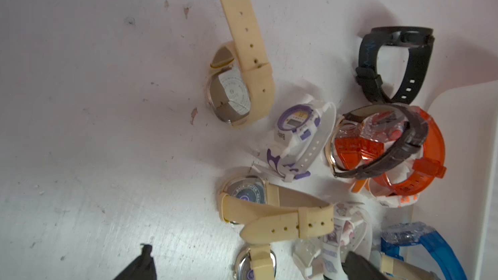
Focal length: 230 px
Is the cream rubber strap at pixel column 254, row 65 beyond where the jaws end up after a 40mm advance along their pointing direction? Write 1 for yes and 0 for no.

1

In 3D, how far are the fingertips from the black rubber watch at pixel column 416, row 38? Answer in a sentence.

The straight-line distance between the gripper tips and the black rubber watch at pixel column 416, row 38 is 194mm.

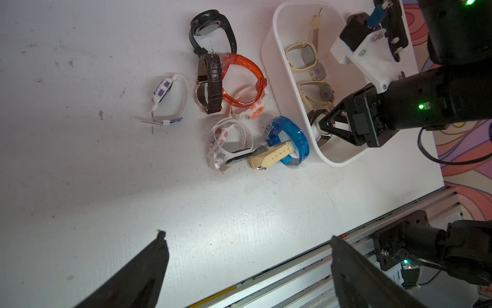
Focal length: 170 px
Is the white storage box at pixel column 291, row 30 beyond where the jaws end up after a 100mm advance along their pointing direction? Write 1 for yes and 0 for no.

1

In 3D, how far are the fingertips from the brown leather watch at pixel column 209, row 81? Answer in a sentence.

The straight-line distance between the gripper tips and the brown leather watch at pixel column 209, row 81 is 174mm.

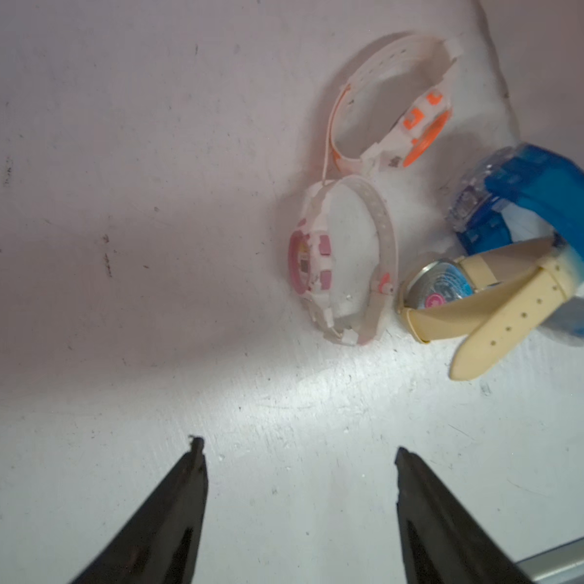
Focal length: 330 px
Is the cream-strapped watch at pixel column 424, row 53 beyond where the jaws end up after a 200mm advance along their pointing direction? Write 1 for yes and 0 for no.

0

